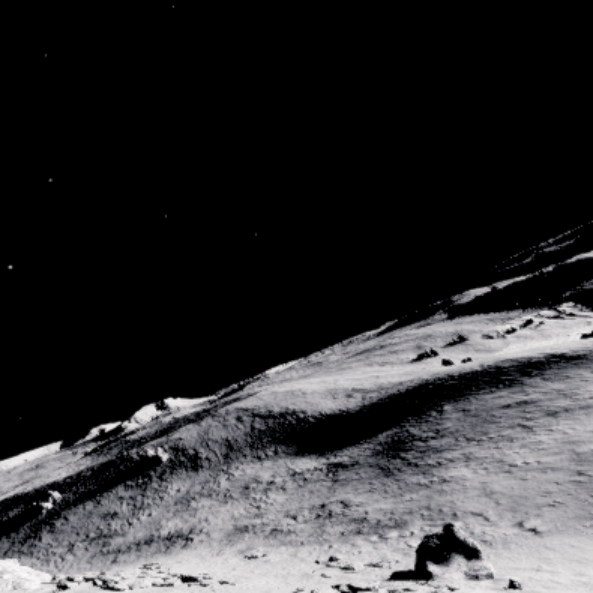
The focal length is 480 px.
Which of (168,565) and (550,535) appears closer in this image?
(550,535)

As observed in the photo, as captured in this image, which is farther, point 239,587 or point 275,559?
point 275,559

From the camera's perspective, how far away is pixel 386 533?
110ft

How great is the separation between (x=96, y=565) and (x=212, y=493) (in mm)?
20497

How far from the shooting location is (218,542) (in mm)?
47841

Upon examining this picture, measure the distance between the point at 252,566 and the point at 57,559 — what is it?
4664 centimetres

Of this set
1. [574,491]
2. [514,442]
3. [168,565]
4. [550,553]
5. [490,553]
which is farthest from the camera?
[514,442]

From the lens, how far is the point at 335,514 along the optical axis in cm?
4480

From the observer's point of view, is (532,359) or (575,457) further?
(532,359)

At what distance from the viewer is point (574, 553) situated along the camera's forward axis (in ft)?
76.0

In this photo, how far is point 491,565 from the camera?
73.3ft

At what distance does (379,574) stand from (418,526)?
9.90 metres

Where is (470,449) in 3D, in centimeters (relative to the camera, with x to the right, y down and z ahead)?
(1665, 1542, 4822)

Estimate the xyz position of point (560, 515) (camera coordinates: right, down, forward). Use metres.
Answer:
(14.58, 12.55, 27.92)

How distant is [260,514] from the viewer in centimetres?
5421

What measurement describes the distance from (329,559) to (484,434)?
92.1 ft

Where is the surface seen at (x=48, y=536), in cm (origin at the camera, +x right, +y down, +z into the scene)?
(-4023, 3925, 7026)

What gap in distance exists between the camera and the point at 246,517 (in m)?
54.6

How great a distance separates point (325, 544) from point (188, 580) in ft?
43.8

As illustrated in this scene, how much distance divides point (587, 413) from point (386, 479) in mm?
19701

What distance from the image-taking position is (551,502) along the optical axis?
3002 centimetres

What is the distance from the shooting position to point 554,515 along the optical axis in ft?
92.3

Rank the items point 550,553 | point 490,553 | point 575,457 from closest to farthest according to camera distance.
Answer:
point 550,553 < point 490,553 < point 575,457
